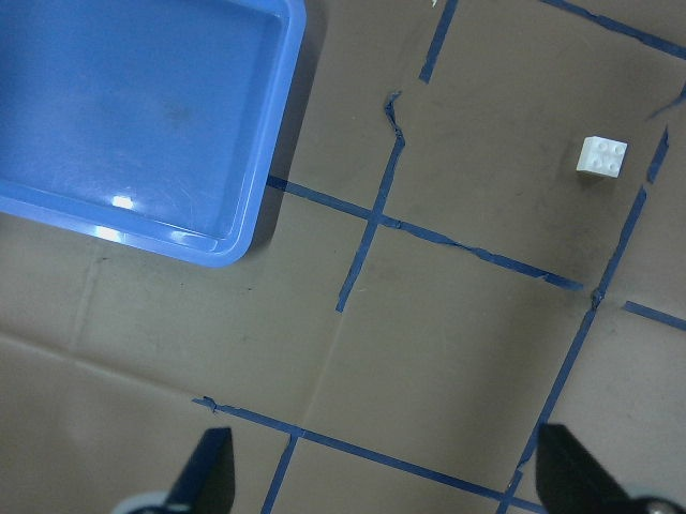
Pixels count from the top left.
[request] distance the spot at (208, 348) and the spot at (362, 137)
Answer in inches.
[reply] 10.3 inches.
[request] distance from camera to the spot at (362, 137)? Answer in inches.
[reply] 18.6 inches.
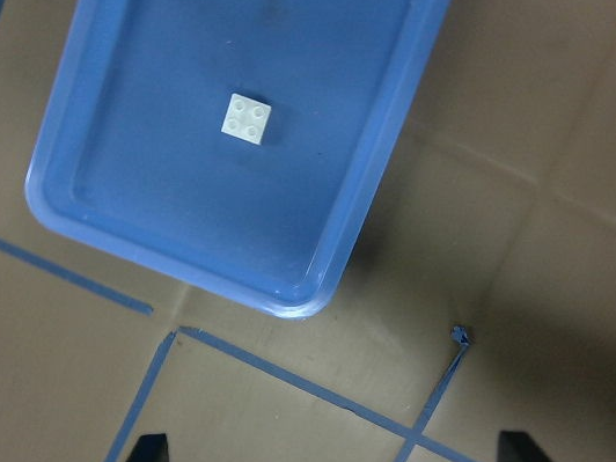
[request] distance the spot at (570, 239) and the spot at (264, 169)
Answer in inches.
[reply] 10.5 inches.
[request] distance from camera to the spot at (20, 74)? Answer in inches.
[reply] 17.5 inches.
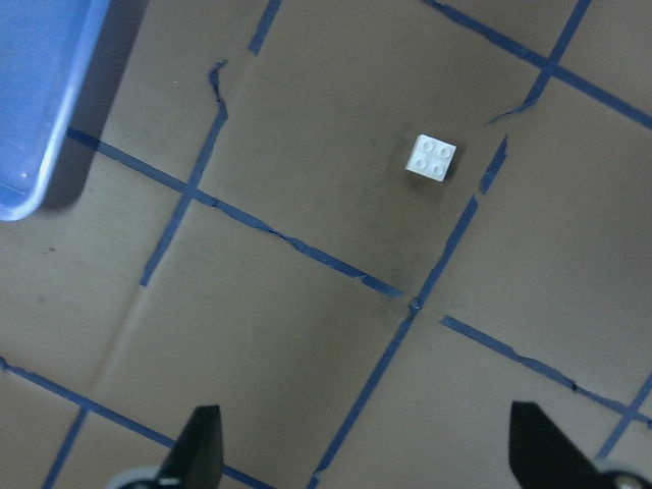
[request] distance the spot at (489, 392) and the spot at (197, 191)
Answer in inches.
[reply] 13.2 inches.
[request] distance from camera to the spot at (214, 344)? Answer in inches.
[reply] 17.9 inches.
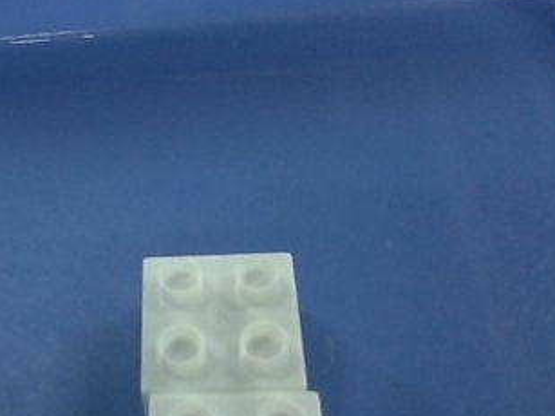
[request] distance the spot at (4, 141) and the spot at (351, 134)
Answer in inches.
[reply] 3.7 inches.
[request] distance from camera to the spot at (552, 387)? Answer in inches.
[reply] 7.4 inches.
